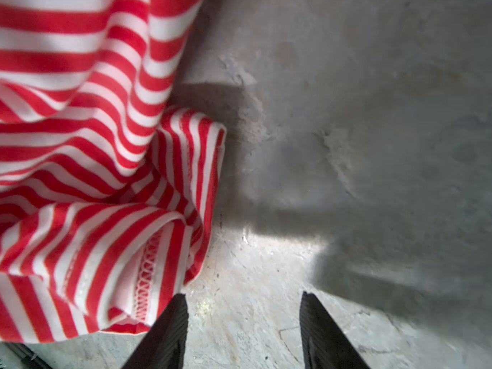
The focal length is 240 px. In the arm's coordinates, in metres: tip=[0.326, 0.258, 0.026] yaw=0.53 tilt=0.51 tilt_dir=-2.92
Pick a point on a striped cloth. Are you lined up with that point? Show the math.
Striped cloth: at (54, 179)
Spot straight below the gripper: (259, 271)
Error right in the picture ≈ -0.080 m
Error up in the picture ≈ 0.041 m
Picture right, in the arm's axes = (cos(yaw), sin(yaw)) = (cos(0.53), sin(0.53)) = (0.863, 0.506)
Picture up, in the arm's axes = (-sin(yaw), cos(yaw)) = (-0.506, 0.863)
Move = error right × picture right + error up × picture up = -0.080 × (0.863, 0.506) + 0.041 × (-0.506, 0.863) = (-0.090, -0.005) m
Goal = tip + move = (0.326, 0.258) + (-0.090, -0.005) = (0.236, 0.253) m
Distance to move = √((-0.090)² + (-0.005)²) = 0.090 m
Lined up (within 0.02 m)? 0.090 ≥ 0.02, so no
